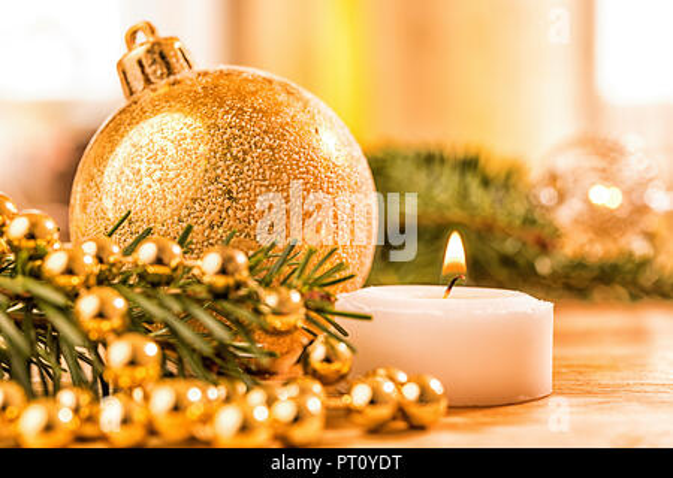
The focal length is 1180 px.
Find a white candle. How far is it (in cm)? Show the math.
Position in the image: (458, 339)
Edge pixels: (337, 306), (551, 359)
Span in pixels = √((551 - 337)² + (359 - 306)²) = 220 px
True span ≈ 3.8 cm
Depth = focal length · true span / span in pixels = 1180 · 3.8 / 220 = 20.4 cm
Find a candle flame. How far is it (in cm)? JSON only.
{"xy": [453, 256], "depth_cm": 22.3}
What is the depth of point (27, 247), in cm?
20.1
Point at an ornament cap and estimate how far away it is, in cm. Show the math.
Position in the image: (150, 59)
Edge pixels: (120, 76), (180, 41)
Span in pixels = √((180 - 120)² + (76 - 41)²) = 69 px
True span ≈ 1.4 cm
Depth = focal length · true span / span in pixels = 1180 · 1.4 / 69 = 23.9 cm
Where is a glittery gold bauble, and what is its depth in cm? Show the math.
Position in the image: (223, 160)
Edge pixels: (100, 130), (373, 202)
Span in pixels = √((373 - 100)² + (202 - 130)²) = 282 px
True span ≈ 5.4 cm
Depth = focal length · true span / span in pixels = 1180 · 5.4 / 282 = 22.6 cm
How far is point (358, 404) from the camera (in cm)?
18.7
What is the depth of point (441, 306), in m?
0.205
